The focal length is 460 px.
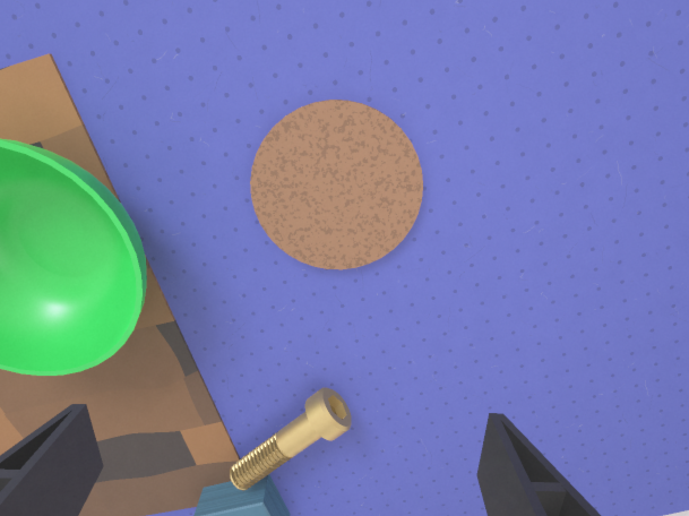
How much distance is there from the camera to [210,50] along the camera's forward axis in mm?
230

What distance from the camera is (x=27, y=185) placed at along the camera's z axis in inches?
9.84

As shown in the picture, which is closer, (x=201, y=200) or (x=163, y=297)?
(x=201, y=200)

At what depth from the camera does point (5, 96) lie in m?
0.237

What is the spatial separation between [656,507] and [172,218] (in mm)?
410

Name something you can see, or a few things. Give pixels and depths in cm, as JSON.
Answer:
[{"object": "block", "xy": [242, 509], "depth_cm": 31.8}, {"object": "bowl", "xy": [51, 263], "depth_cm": 27.0}, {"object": "bolt", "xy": [294, 438], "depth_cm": 29.6}, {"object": "coaster", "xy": [336, 185], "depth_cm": 25.2}]

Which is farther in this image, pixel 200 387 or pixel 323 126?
pixel 200 387

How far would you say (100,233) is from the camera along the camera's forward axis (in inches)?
10.32

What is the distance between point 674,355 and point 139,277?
0.327m

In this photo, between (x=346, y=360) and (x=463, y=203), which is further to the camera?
(x=346, y=360)

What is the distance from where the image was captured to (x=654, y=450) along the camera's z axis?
332mm

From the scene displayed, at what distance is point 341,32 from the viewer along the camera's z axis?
22.7cm

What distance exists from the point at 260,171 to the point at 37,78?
0.120m

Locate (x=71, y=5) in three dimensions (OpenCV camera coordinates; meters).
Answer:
(-0.132, -0.122, 0.222)

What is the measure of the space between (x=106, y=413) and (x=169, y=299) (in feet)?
0.349

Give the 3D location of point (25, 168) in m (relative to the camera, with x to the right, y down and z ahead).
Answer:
(-0.167, -0.047, 0.240)

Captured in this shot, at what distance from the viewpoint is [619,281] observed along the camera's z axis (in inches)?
10.98

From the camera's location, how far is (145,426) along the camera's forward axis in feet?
1.062
